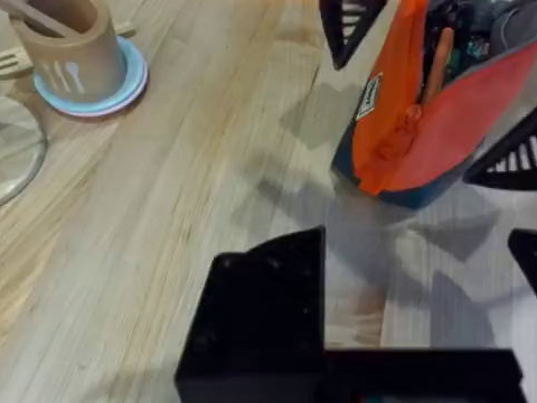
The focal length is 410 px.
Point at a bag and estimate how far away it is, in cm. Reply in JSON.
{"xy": [411, 140], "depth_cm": 25.1}
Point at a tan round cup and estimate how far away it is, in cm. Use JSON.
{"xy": [79, 66], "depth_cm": 27.8}
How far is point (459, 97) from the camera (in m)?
0.25
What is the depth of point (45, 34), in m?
0.27
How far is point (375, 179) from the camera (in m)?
0.28
